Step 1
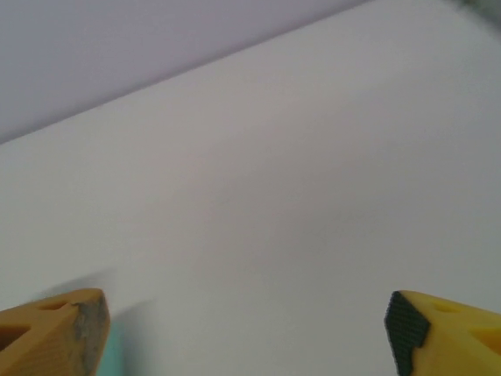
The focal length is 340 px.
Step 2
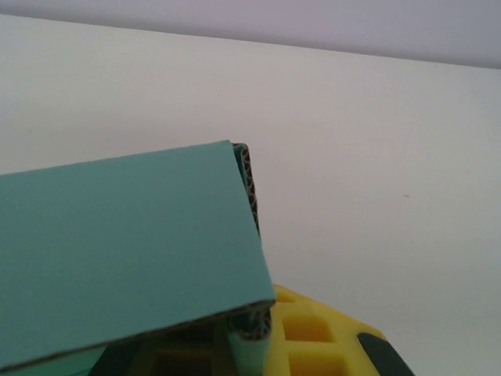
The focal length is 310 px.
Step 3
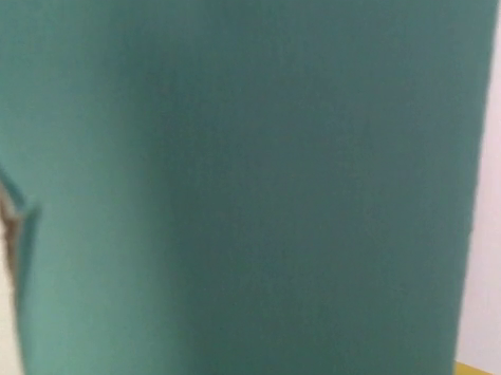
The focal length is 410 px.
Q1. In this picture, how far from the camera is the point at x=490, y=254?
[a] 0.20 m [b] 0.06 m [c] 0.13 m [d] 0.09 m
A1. a

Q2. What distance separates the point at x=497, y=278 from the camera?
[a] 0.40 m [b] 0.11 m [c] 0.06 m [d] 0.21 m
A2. d

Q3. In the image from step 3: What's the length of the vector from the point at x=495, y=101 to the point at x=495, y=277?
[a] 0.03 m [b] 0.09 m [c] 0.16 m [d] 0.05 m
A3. b

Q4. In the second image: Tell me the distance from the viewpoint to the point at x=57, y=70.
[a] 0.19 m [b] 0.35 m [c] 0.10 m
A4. b

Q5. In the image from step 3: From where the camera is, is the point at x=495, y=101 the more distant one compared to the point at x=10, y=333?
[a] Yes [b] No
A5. a

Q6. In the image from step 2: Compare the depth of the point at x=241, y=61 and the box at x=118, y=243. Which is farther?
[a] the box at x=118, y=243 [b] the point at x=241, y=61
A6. b

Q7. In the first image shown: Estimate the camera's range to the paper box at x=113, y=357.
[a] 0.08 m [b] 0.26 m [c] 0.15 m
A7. b

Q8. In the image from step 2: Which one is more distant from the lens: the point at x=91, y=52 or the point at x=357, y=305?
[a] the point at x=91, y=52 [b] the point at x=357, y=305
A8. a

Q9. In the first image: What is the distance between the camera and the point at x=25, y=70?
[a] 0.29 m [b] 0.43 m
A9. b

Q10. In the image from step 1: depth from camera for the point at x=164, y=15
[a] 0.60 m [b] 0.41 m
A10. b

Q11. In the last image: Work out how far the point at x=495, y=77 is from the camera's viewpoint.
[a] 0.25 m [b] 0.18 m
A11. b

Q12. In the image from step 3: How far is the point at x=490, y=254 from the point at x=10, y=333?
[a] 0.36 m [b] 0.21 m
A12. b

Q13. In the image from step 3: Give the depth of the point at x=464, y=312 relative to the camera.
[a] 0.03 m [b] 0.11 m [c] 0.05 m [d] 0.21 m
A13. d

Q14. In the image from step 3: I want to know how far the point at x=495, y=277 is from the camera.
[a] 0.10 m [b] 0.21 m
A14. b

